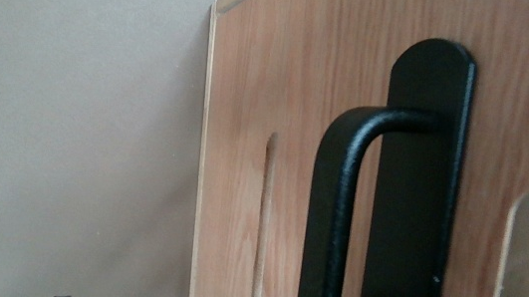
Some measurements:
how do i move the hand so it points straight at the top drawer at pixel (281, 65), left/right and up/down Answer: Right by 5.0cm and up by 9.4cm.
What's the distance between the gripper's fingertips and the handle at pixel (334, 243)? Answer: About 8.1cm.
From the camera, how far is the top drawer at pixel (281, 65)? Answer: About 21.1cm.
